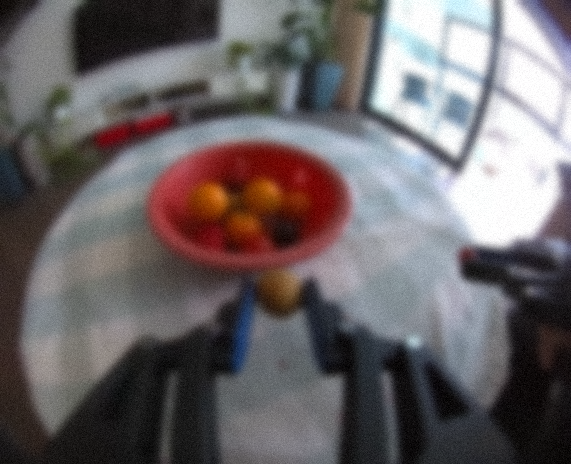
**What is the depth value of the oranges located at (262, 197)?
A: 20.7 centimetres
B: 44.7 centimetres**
A

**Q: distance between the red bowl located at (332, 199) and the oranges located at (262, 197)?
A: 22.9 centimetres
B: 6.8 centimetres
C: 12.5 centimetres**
B

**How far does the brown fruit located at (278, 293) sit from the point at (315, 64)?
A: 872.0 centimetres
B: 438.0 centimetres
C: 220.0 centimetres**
C

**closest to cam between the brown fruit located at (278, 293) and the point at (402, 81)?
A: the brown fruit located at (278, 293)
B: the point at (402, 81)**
A

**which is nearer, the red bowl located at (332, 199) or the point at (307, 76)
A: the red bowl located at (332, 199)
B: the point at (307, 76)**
A

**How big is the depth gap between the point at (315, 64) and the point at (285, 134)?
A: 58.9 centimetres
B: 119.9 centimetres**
B

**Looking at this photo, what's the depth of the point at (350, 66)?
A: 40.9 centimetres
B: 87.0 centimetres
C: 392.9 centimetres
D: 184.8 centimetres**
D

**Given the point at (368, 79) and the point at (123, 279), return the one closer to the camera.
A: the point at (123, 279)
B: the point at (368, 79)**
A

